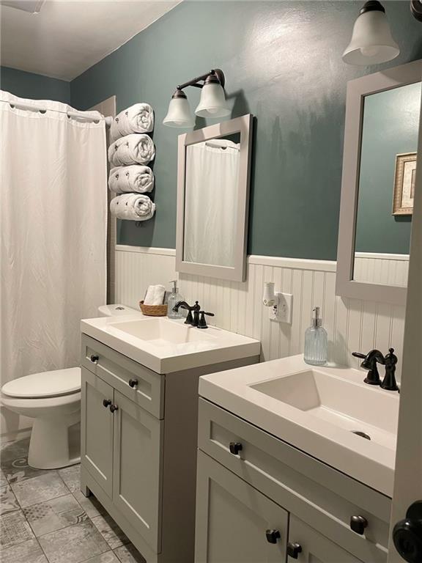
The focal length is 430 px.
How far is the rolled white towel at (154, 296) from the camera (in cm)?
235.9
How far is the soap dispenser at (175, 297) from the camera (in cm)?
228.9
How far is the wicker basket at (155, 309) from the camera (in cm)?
232.8
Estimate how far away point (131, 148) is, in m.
2.50
